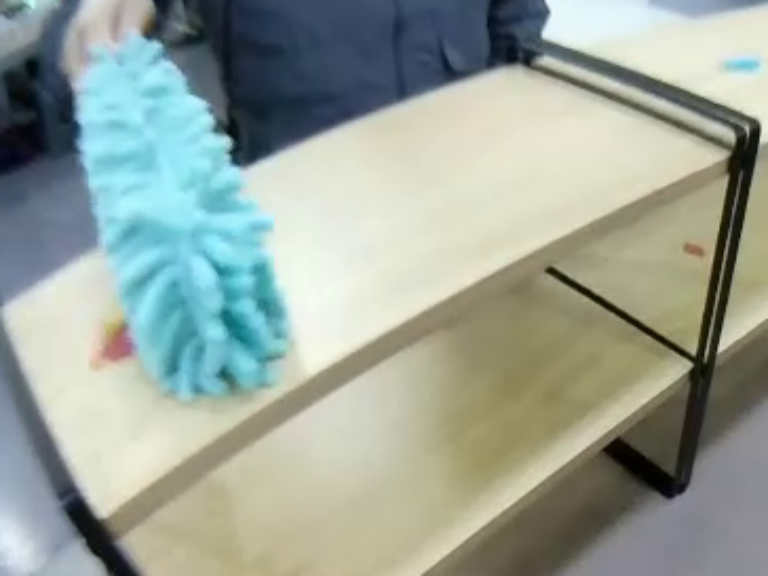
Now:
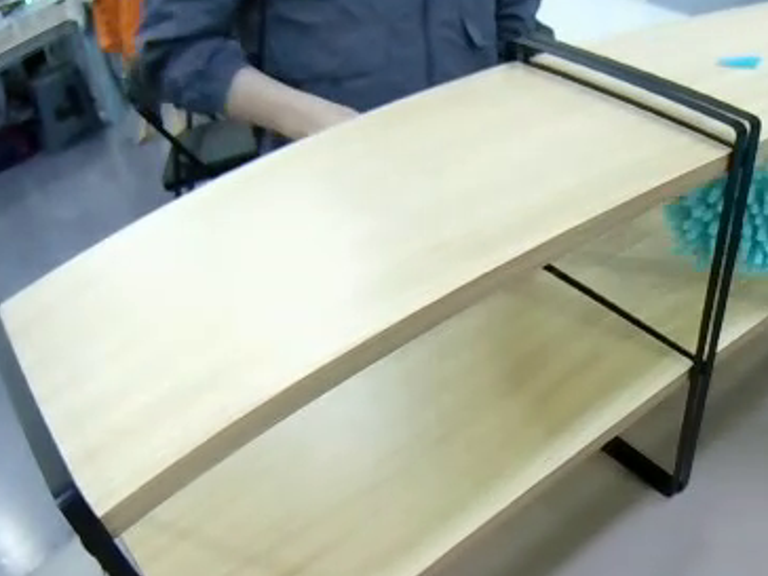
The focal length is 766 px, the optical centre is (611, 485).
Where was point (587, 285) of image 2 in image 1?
[589, 288]
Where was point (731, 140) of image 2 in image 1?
[731, 143]
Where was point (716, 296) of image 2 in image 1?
[716, 298]
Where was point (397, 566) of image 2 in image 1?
[399, 568]
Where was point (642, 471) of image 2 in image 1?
[643, 473]
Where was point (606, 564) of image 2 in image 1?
[607, 566]
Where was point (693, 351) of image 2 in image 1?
[693, 353]
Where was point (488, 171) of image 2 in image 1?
[489, 175]
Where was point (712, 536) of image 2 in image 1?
[712, 538]
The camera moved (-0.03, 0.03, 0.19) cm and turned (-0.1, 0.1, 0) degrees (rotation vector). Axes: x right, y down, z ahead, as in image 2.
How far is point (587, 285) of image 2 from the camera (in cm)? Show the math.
Match in image 1: (589, 288)
Lens distortion: small
Without the rotation = (589, 288) rotated by (0.1, -0.1, 0) degrees = (588, 287)
Shift in y = 287 - 285 = 2 px, too small to triangulate
Depth ≈ 62.5 cm
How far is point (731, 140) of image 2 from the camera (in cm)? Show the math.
Match in image 1: (731, 143)
Lens distortion: too large to triangulate
Depth ≈ 43.3 cm
